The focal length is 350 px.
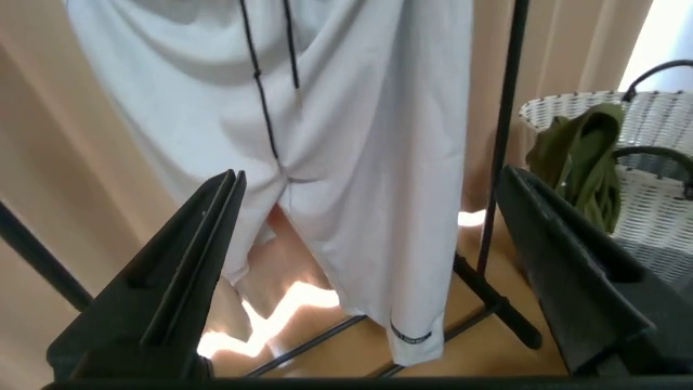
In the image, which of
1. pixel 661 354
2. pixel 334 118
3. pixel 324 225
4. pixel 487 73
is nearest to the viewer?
pixel 661 354

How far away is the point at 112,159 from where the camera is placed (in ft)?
1.776

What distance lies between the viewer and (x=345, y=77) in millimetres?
325

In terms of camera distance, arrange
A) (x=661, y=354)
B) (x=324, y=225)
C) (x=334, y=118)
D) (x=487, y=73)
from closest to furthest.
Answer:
1. (x=661, y=354)
2. (x=334, y=118)
3. (x=324, y=225)
4. (x=487, y=73)

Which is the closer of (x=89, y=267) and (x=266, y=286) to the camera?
(x=89, y=267)

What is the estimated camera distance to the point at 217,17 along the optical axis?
372 mm

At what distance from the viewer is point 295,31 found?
1.061 ft

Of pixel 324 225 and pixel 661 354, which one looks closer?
pixel 661 354

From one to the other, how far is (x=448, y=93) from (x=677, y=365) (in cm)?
26.4

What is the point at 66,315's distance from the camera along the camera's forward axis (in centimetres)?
60.9

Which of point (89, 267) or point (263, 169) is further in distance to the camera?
point (89, 267)

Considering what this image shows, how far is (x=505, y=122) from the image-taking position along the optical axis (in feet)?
1.959

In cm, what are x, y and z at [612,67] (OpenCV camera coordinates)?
(76.0, -35.5, 97.6)

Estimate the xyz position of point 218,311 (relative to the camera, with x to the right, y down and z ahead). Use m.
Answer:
(-0.279, 0.264, 0.790)

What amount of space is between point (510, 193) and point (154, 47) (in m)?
0.428

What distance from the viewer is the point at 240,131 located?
1.390 feet

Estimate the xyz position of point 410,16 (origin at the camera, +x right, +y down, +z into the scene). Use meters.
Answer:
(0.057, -0.146, 0.287)

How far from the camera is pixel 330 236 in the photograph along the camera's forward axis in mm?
527

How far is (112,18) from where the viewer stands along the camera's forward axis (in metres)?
0.401

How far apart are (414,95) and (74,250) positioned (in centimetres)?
60.4

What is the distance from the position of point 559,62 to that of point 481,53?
27.1cm

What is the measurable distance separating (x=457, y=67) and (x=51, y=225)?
2.053ft

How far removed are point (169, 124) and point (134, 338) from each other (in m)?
0.410
